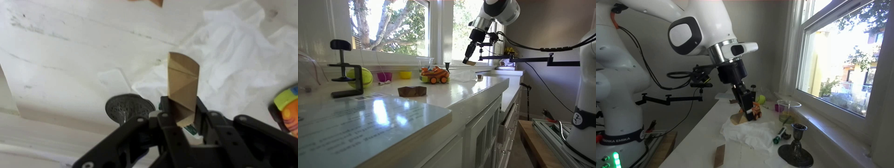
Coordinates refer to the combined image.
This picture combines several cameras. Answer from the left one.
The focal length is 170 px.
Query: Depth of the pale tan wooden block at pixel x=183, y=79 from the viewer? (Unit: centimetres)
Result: approximately 14.7 centimetres
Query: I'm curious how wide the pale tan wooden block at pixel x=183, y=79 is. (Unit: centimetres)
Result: approximately 2.6 centimetres
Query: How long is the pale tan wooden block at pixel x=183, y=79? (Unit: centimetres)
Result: approximately 6.5 centimetres
